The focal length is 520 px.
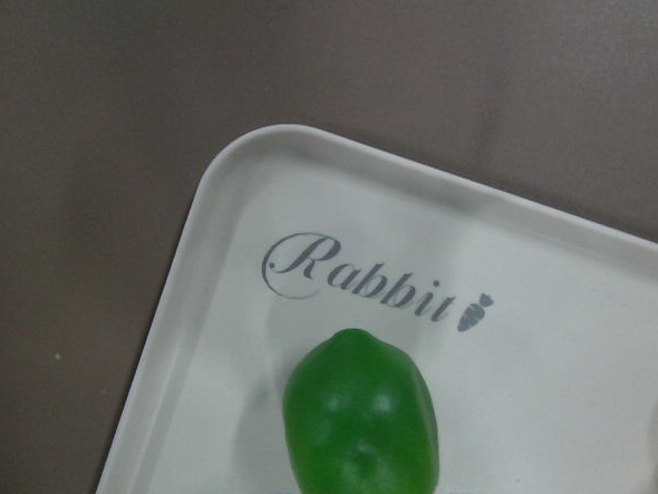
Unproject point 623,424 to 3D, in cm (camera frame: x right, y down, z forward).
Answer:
(11.2, 6.8, 19.6)

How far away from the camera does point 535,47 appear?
197mm

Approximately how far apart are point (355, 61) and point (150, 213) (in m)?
0.099

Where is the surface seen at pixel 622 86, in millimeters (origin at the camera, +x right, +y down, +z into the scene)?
(112, -61, 196)

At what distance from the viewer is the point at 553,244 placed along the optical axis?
0.643ft

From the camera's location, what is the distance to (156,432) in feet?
0.663

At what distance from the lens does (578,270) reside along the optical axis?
0.643ft

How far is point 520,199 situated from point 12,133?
197mm

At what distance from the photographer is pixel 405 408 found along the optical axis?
15.9 centimetres

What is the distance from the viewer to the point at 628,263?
0.194m

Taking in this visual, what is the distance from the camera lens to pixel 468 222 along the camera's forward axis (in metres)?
0.197

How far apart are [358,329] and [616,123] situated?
12.6 cm

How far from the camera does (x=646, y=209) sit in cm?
19.6

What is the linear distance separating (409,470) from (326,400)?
3.2cm

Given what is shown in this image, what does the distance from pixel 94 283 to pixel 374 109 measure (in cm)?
12.9

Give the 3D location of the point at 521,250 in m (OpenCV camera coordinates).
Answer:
(0.073, 0.001, 0.197)

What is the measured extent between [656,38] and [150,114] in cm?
19.7

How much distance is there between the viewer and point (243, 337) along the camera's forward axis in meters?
0.202
